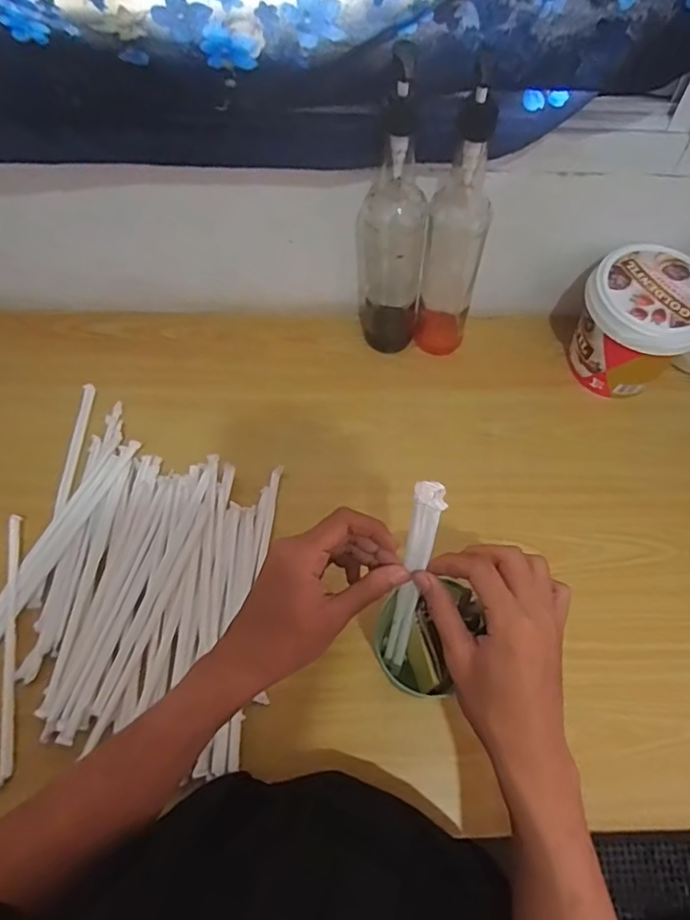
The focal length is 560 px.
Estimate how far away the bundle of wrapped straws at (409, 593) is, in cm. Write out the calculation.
Edge pixels: (433, 482), (396, 668)
True size ≈ 14.6 cm
Size in the image = √((433 − 396)² + (668 − 482)²) = 190 px
Distance = focal length × true size / size in the image = 560 × 14.6 / 190 = 43.0 cm
